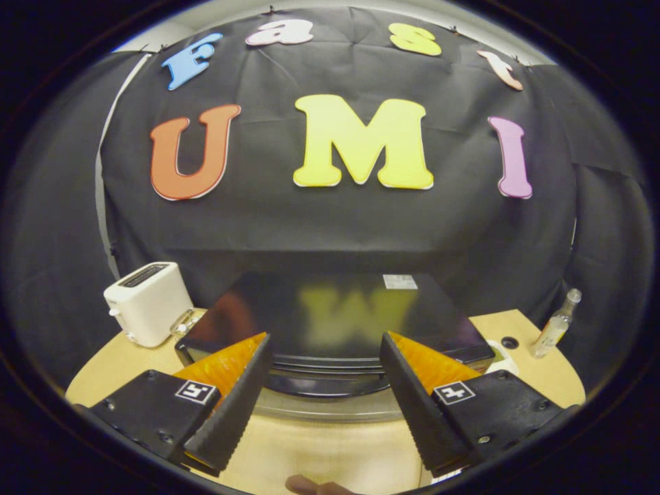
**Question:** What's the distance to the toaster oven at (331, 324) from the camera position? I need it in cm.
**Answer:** 23cm

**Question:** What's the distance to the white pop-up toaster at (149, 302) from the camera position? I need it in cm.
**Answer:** 34cm

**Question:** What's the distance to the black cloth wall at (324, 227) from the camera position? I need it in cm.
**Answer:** 53cm

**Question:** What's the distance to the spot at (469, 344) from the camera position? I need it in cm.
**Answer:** 17cm

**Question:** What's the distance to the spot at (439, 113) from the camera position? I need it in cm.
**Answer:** 47cm

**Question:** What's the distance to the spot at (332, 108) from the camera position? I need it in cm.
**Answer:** 48cm

